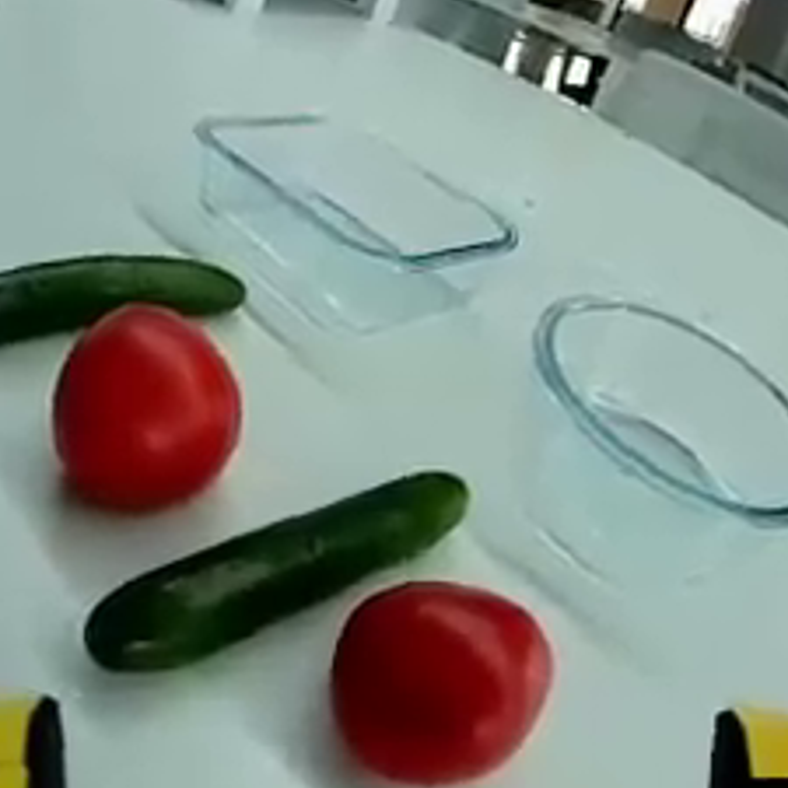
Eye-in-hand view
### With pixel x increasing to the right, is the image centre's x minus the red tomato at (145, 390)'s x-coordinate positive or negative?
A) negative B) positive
B

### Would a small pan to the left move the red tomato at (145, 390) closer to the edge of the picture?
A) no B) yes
A

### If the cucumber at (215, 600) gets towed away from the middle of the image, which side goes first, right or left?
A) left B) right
A

